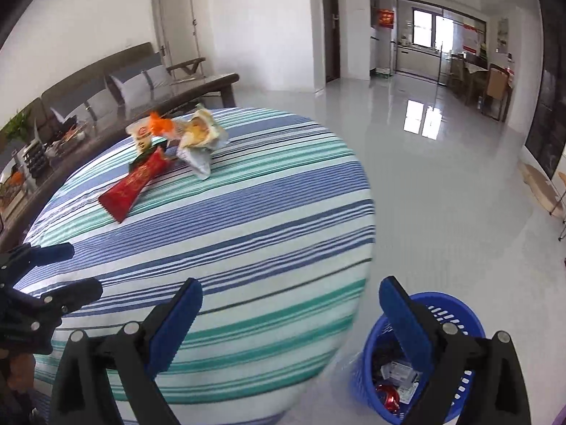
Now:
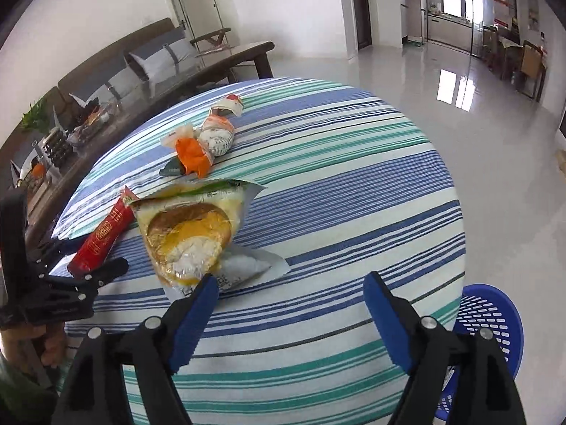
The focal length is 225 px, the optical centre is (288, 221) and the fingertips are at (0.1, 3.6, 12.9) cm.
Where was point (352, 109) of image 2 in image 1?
[287, 132]
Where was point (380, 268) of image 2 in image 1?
[279, 254]
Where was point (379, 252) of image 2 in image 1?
[281, 242]
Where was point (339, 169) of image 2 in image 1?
[262, 180]
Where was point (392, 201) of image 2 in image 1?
[302, 202]
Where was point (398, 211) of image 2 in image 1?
[306, 210]
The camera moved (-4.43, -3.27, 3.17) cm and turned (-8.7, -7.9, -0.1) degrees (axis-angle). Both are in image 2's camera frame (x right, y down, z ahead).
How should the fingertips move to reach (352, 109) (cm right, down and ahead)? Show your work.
Match in image 1: (287, 132)
Lens distortion: too large to triangulate
Estimated depth ≈ 27.6 cm
Right of the camera ≈ 9.0 cm
Down from the camera ≈ -15.7 cm
Offset = (right, down, depth) − fingertips = (9.0, -15.7, 27.6) − (0.1, 3.6, 12.9) = (8.9, -19.3, 14.7) cm
Is that point where the fingertips would close? no
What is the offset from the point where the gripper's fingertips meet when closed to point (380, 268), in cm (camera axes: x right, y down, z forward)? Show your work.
Match in image 1: (279, 254)
Lens distortion: too large to triangulate
Estimated depth ≈ 14.0 cm
Right of the camera ≈ 6.2 cm
Down from the camera ≈ 3.1 cm
Offset = (right, down, depth) − fingertips = (6.2, 3.1, 14.0) − (0.1, 3.6, 12.9) = (6.1, -0.5, 1.1) cm
Is that point where the fingertips would close? no
